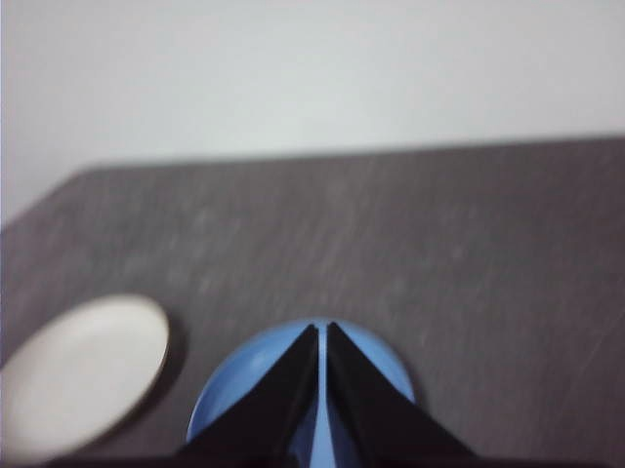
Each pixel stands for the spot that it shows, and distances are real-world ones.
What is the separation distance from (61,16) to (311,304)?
2.270ft

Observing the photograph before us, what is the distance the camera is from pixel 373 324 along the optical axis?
1.555 feet

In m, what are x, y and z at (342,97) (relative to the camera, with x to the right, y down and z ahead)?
(0.037, -0.227, 0.736)

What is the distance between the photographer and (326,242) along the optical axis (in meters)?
0.600

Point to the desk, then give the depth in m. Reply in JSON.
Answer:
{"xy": [439, 235], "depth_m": 0.563}

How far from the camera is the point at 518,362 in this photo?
40.5 centimetres

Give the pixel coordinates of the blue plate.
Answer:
(240,389)

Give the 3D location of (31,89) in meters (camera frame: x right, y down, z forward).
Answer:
(-0.577, -0.288, 0.883)

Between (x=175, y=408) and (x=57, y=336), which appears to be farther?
(x=57, y=336)

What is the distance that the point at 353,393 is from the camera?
84 mm

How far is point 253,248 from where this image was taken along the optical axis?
624 mm

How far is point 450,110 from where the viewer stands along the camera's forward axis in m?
0.702

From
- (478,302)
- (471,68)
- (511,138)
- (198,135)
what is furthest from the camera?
(198,135)

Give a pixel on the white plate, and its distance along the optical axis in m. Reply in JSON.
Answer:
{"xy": [83, 375], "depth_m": 0.483}

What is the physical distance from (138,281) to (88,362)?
145 millimetres

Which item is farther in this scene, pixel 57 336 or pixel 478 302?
pixel 57 336

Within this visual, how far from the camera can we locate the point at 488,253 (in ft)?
1.709

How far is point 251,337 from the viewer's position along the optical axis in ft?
1.624

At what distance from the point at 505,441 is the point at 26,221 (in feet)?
2.860

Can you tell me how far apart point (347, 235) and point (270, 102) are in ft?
1.047
